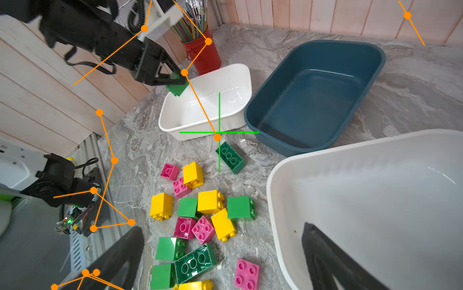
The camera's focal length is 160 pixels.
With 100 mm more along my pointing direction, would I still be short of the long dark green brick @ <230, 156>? yes
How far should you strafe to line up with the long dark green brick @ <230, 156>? Probably 24 mm to the right.
